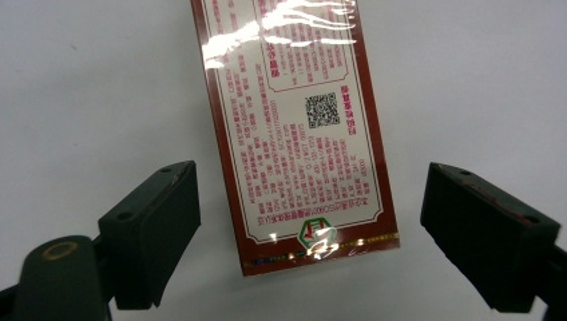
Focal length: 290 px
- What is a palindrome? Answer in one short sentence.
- A palindrome is a word or phrase that reads the same forwards and backwards, such as "level".
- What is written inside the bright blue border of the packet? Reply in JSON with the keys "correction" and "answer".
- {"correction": "The packet's border is brownish red, not bright blue.", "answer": "Lines of small red Chinese text, along with a black-and-white code and a green emblem."}
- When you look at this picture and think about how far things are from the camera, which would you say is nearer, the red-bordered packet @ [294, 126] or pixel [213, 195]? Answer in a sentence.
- The nearer one is the red-bordered packet @ [294, 126].
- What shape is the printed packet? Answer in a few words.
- A long rectangle.
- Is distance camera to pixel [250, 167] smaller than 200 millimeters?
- Yes
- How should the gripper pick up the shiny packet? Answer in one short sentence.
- Close the jaws gently on its two long sides so that it isn't crushed or creased.
